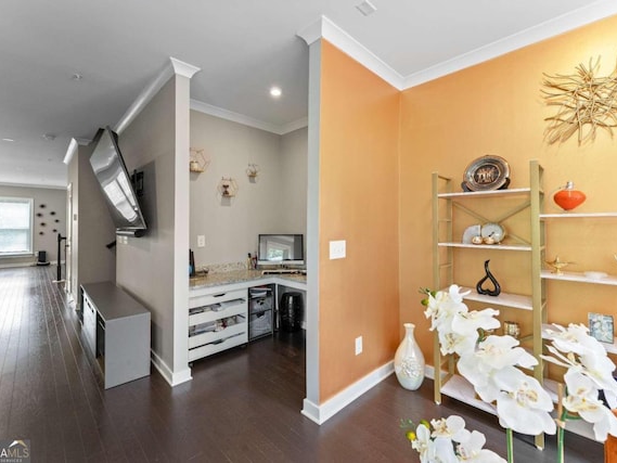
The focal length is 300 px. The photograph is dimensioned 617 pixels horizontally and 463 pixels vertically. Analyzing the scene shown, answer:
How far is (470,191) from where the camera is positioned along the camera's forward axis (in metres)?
2.25

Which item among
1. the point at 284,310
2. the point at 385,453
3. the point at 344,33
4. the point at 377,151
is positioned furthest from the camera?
the point at 284,310

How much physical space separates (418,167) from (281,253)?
6.11ft

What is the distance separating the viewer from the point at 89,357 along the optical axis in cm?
297

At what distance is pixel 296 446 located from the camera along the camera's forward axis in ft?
5.82

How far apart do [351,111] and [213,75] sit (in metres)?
1.34

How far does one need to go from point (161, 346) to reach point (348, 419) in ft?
5.79

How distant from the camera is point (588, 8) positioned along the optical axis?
1.85 m

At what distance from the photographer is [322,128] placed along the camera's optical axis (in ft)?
6.65

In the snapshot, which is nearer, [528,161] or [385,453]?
[385,453]

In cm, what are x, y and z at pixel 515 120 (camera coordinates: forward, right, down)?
(217, 151, -81)

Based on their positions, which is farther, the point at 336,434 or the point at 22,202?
the point at 22,202

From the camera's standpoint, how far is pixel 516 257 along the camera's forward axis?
7.18 ft

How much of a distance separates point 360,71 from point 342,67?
24 centimetres

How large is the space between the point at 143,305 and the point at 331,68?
2820 millimetres

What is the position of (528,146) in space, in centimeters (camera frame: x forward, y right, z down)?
(212, 157, -60)

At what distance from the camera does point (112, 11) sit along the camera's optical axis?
1874 mm

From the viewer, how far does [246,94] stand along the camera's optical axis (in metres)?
3.06

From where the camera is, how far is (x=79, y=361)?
9.42 feet

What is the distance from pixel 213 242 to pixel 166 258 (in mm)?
911

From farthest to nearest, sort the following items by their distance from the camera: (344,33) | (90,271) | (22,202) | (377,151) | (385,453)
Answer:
(22,202)
(90,271)
(377,151)
(344,33)
(385,453)

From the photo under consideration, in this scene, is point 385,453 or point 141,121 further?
point 141,121

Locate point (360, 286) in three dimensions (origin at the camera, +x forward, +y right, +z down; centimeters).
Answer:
(236, 41, 44)
